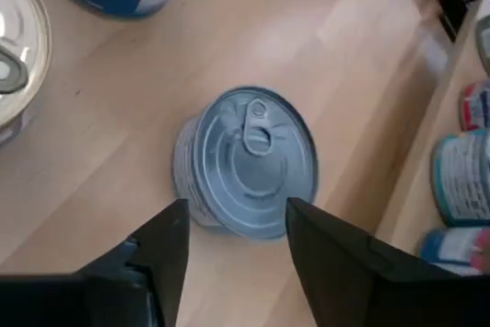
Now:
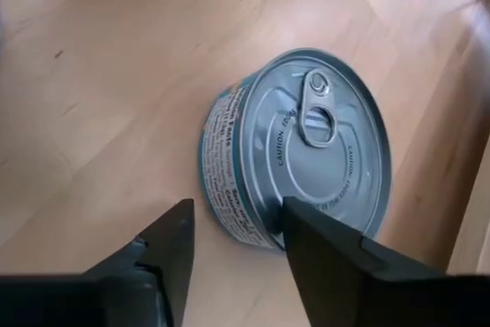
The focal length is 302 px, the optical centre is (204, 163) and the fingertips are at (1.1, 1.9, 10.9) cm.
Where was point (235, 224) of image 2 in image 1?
[199, 210]
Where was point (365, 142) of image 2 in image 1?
[298, 149]
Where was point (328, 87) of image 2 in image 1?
[266, 112]
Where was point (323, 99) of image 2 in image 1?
[262, 120]
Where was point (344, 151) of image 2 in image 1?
[279, 157]
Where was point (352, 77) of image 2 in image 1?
[286, 104]
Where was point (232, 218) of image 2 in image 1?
[197, 205]
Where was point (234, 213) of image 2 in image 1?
[194, 202]
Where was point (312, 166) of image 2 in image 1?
[254, 169]
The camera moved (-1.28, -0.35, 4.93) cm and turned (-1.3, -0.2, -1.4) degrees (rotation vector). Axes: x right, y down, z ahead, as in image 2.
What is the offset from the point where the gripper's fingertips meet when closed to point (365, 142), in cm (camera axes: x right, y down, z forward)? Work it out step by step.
In image 1: (298, 149)
Lens distortion: small
With the camera's turn undone = (298, 149) rotated by (1.3, 0.2, 1.4) degrees = (300, 144)
Parallax in x = 300 - 365 = -65 px
Pixels from centre = 300 - 204 = 96 px
Depth = (focal length * move right - pixels from centre * move ahead) / parallax = (302 * (-1.28) - 96 * 4.93) / (-65) = (-386.56 - 473.28) / (-65) = -859.84 / (-65) = 13.2 cm
Right of the camera = (x - centre x) * depth / focal length = (365 - 204) * 13.2 / 302 = 7.0 cm
Down from the camera = (y - centre y) * depth / focal length = (142 - 163) * 13.2 / 302 = -0.9 cm
From the fingertips = (right, down, depth) - fingertips = (7.0, -0.9, 13.2) - (1.1, 1.9, 10.9) = (5.9, -2.8, 2.3) cm
Between the fingers? no
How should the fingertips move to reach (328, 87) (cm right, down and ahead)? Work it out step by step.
In image 1: (266, 112)
Lens distortion: small
With the camera's turn undone = (266, 112) rotated by (1.3, 0.2, 1.4) degrees = (269, 106)
Parallax in x = 269 - 328 = -59 px
Pixels from centre = 269 - 204 = 65 px
Depth = (focal length * move right - pixels from centre * move ahead) / parallax = (302 * (-1.28) - 65 * 4.93) / (-59) = (-386.56 - 320.45) / (-59) = -707.01 / (-59) = 12.0 cm
Right of the camera = (x - centre x) * depth / focal length = (328 - 204) * 12.0 / 302 = 4.9 cm
Down from the camera = (y - centre y) * depth / focal length = (87 - 163) * 12.0 / 302 = -3.0 cm
From the fingertips = (right, down, depth) - fingertips = (4.9, -3.0, 12.0) - (1.1, 1.9, 10.9) = (3.8, -4.9, 1.1) cm
Between the fingers? no
